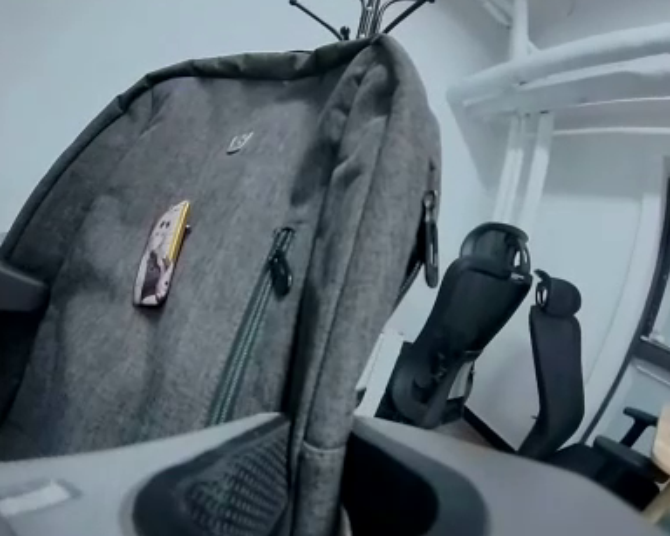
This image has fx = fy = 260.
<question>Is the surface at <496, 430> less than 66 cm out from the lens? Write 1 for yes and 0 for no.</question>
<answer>0</answer>
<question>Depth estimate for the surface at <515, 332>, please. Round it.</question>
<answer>approx. 143 cm</answer>
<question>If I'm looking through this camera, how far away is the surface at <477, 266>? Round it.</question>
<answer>approx. 78 cm</answer>
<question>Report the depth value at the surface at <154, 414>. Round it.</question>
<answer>approx. 11 cm</answer>
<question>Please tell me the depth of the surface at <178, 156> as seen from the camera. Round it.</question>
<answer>approx. 16 cm</answer>
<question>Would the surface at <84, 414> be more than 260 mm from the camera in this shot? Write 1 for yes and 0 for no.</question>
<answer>0</answer>
